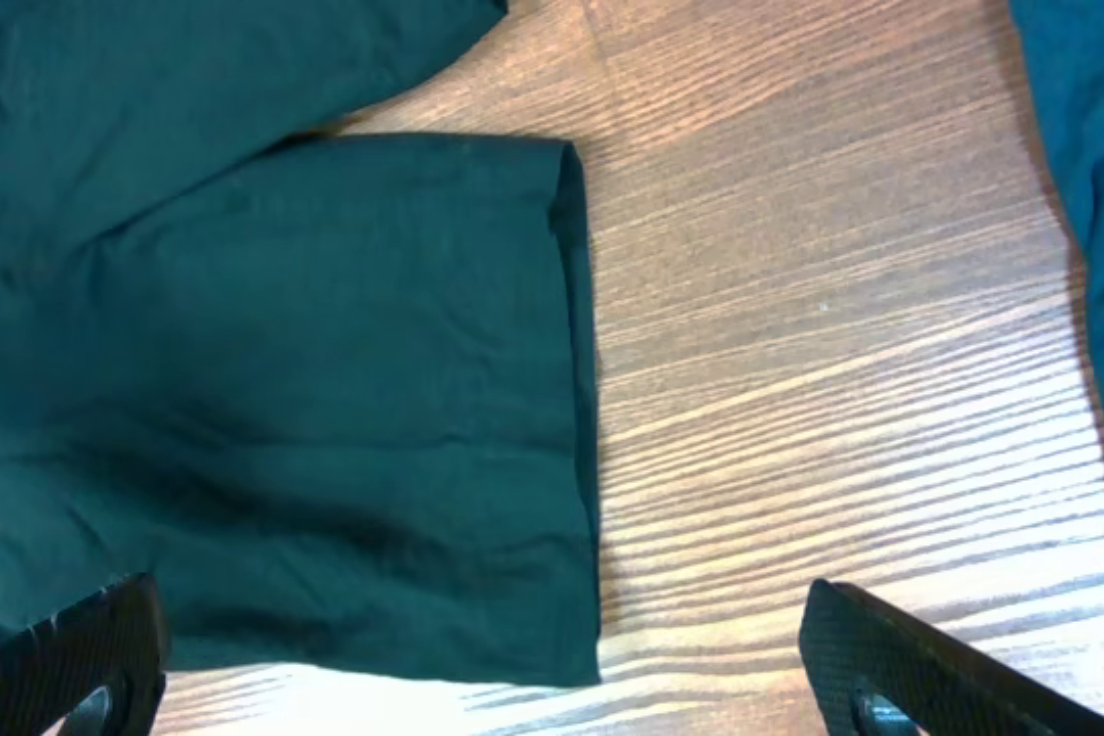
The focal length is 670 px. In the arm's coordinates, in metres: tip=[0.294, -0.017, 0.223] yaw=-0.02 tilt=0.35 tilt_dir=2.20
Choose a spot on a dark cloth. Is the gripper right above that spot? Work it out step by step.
Dark cloth: pixel (225, 344)
Where the gripper would land: (605, 368)
Offset right in the image ≈ -0.209 m
Offset up in the image ≈ 0.004 m
Image right, in the arm's axes = (cos(yaw), sin(yaw)) = (cos(-0.02), sin(-0.02)) = (1.000, -0.020)
Image up, in the arm's axes = (-sin(yaw), cos(yaw)) = (0.020, 1.000)
Move = offset right × image right + offset up × image up = -0.209 × (1.000, -0.020) + 0.004 × (0.020, 1.000) = (-0.209, 0.008) m
Target = tip + move = (0.294, -0.017) + (-0.209, 0.008) = (0.085, -0.009) m
Distance to move = √((-0.209)² + 0.008²) = 0.209 m
Lined up (within 0.02 m)? 0.209 ≥ 0.02, so no
